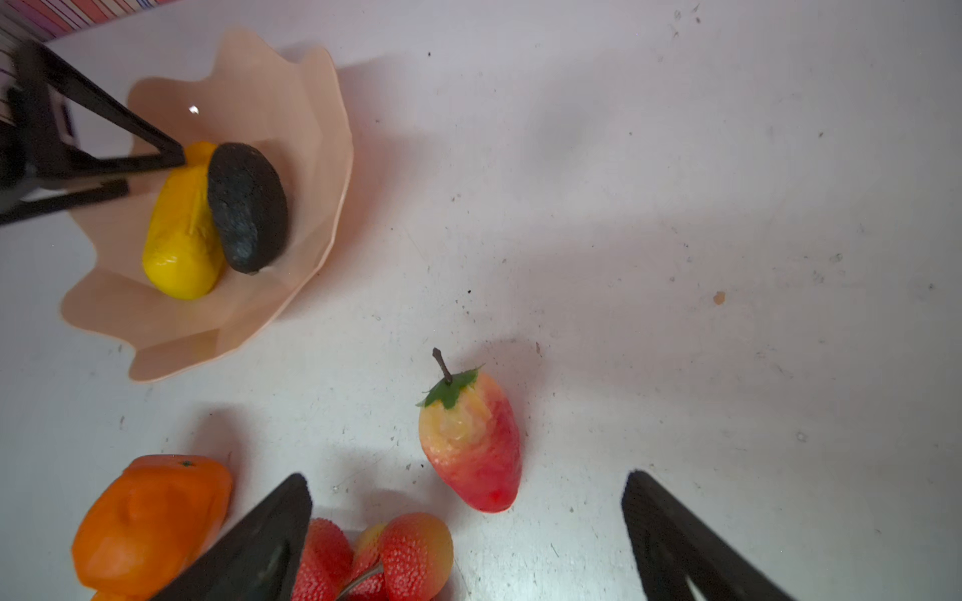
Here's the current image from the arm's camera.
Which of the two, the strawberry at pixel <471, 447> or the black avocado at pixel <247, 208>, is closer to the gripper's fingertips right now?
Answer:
the strawberry
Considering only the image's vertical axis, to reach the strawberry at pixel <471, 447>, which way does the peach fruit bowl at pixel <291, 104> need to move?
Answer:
down
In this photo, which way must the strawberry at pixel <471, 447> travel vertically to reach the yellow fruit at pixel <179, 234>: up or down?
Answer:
up
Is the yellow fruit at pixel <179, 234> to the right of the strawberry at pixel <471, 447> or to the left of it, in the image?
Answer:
left
